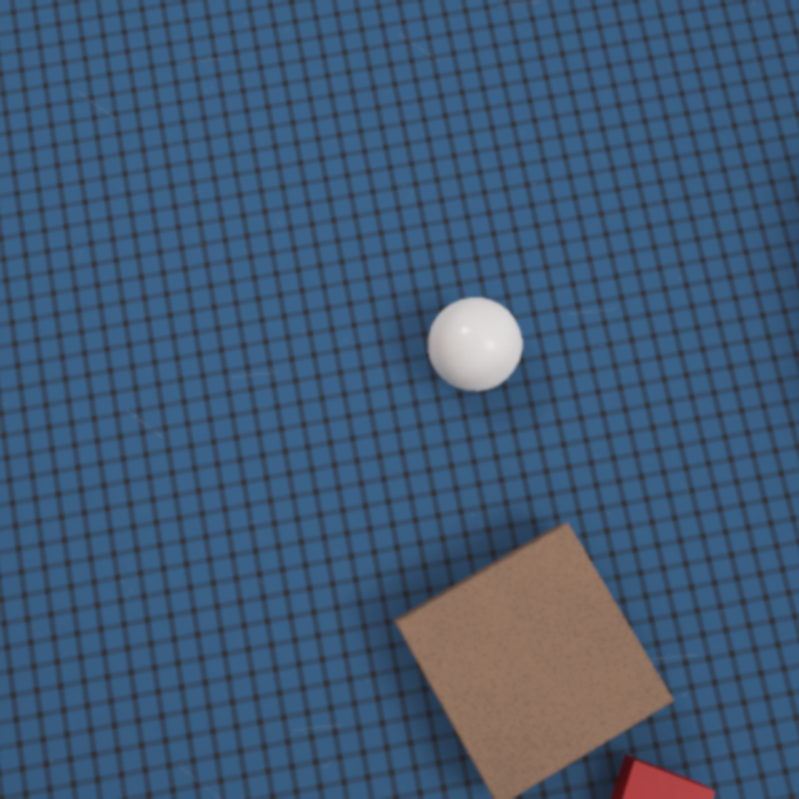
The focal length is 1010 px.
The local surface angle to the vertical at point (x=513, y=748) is 90 degrees.
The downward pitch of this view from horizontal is 80 degrees.
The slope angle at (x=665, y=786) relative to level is 0 degrees.
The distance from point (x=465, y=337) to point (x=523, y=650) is 12.8 centimetres.
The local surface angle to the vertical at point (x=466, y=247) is 90 degrees.
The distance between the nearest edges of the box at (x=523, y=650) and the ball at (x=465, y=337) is 6.5 centimetres.
